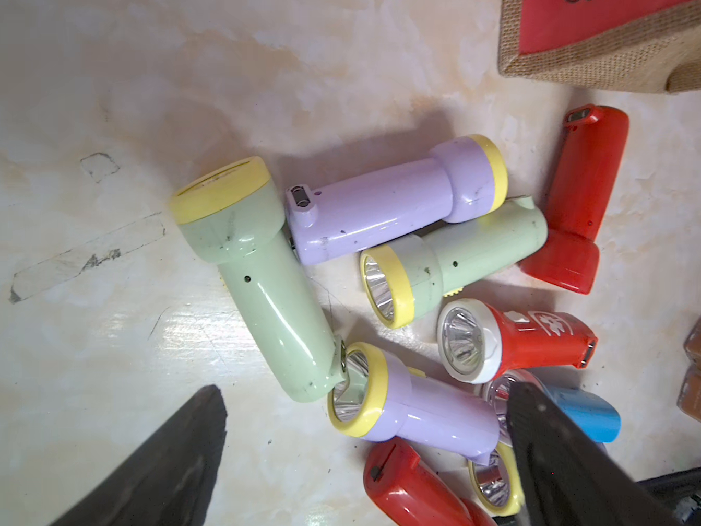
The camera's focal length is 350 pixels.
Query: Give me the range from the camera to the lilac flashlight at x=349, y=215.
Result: It's 17.4 cm away.
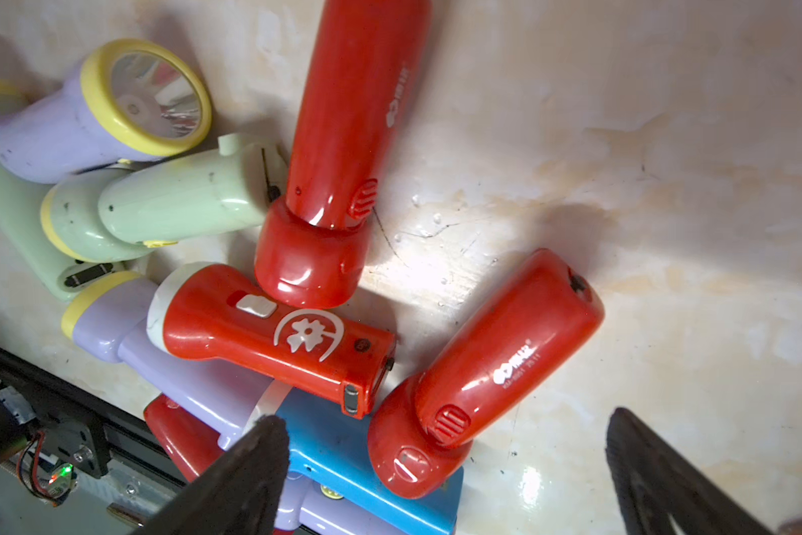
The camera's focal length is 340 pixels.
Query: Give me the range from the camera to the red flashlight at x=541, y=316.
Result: It's 12.0 cm away.
